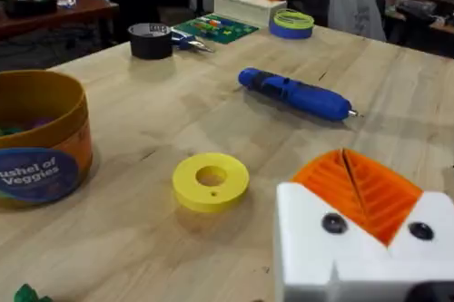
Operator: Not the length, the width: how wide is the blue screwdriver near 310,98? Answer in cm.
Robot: roughly 4.2 centimeters
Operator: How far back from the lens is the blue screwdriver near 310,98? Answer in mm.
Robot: Around 534 millimeters.
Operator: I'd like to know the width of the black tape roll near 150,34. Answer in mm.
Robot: Roughly 80 millimeters.
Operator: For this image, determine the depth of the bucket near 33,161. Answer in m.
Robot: 0.307 meters, roughly.
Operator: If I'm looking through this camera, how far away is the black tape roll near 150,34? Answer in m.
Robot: It's 0.663 meters away.
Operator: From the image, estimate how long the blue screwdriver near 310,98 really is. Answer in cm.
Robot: About 21.8 centimeters, I think.
